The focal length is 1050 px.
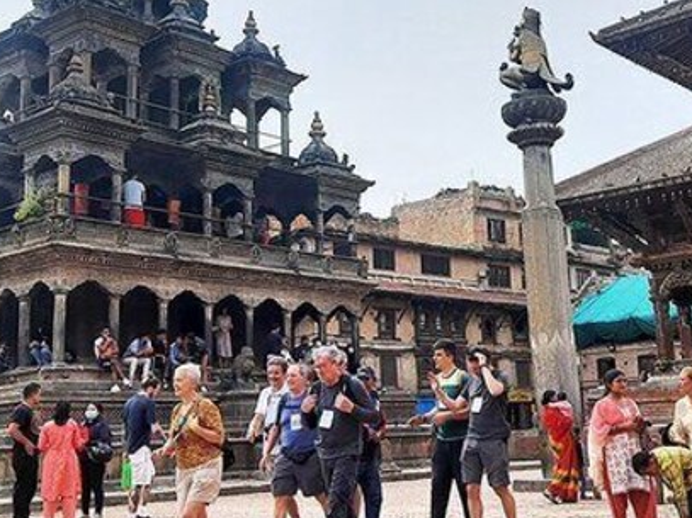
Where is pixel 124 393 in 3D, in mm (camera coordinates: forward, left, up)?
(31063, 6341, -3848)

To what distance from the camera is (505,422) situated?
1013 cm

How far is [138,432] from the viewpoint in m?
15.1

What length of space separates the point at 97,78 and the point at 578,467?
30.2m

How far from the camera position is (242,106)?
146 feet

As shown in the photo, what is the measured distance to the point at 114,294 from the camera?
35137mm

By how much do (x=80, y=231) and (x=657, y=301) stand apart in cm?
1815

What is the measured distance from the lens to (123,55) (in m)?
40.6

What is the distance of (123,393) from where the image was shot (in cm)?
3113

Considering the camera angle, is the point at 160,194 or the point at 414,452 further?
the point at 160,194

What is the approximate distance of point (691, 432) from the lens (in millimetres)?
9891

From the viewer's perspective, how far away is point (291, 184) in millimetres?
45031

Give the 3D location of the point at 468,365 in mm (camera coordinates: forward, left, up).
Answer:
(10140, -1187, -1032)

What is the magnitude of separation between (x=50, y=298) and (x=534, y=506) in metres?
25.8

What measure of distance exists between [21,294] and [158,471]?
1336 cm

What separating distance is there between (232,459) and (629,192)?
12.0 metres

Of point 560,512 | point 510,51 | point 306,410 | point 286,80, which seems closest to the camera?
point 306,410

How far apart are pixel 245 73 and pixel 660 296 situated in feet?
72.1

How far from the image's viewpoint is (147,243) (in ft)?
118

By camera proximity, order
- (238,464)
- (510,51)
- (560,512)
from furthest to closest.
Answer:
(238,464)
(510,51)
(560,512)

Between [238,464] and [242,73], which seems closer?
[238,464]

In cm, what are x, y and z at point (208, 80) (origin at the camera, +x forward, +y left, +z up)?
(4249, 553, 722)

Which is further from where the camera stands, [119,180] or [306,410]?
[119,180]
